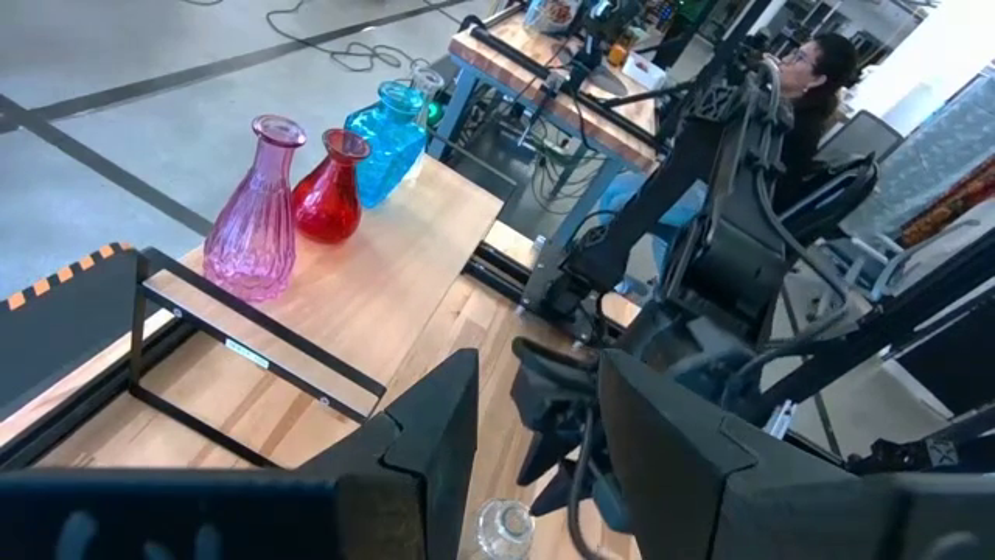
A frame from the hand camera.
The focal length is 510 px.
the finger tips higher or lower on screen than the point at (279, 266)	Lower
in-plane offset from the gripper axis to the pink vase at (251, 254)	205 millimeters to the left, then 55 millimeters down
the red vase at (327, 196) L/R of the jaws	Left
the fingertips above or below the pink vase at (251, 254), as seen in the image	Below
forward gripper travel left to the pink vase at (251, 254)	276 millimeters
